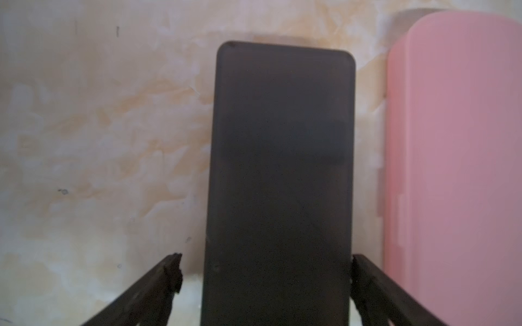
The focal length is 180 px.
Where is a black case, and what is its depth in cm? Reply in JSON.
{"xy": [278, 253], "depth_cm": 8.3}
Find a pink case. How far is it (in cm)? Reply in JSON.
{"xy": [454, 218], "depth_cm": 9.5}
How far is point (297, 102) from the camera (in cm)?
8.6
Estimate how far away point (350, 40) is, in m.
0.114
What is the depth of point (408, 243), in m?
0.096
